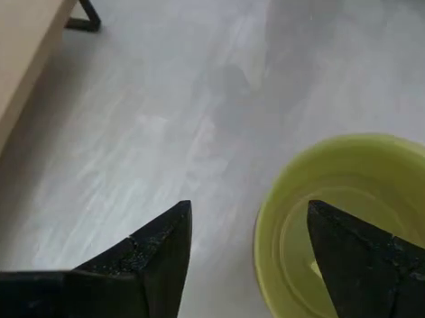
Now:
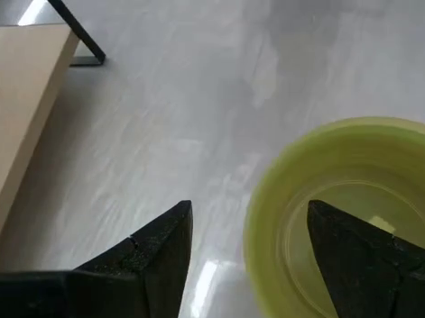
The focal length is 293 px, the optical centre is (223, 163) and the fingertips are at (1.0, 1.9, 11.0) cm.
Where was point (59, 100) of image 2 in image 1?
[51, 60]
